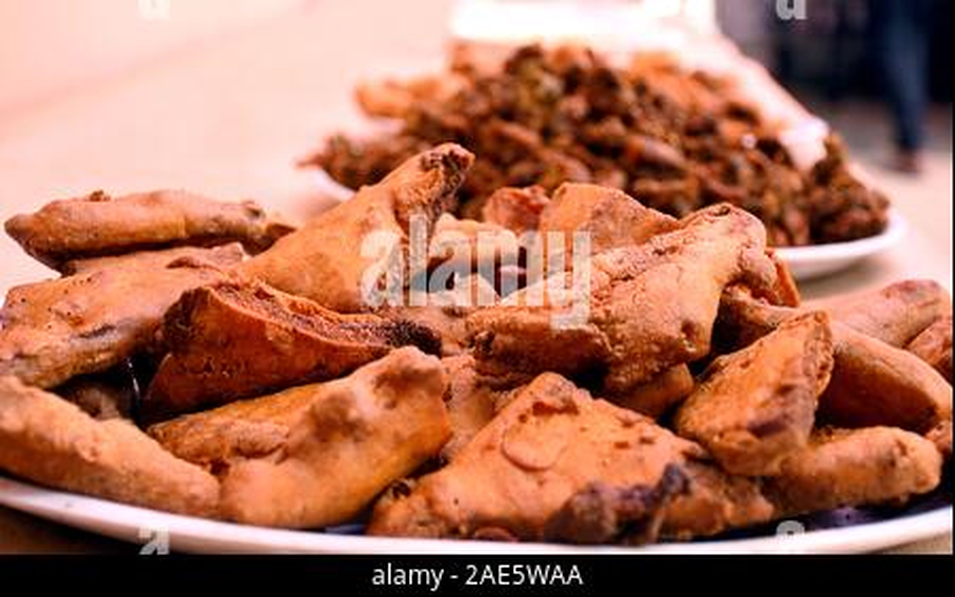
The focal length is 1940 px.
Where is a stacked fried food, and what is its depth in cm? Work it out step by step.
Pixel: (612, 141)
Opposite edges: (361, 103), (883, 196)
Apparent size = sqrt((883 - 361)**2 + (196 - 103)**2) = 530 px
Real size ~ 24.0 cm
Depth = focal length * real size / apparent size = 1940 * 24.0 / 530 = 87.8 cm
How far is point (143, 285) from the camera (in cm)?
56.8
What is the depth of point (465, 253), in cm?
60.3
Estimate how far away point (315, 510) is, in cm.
51.5
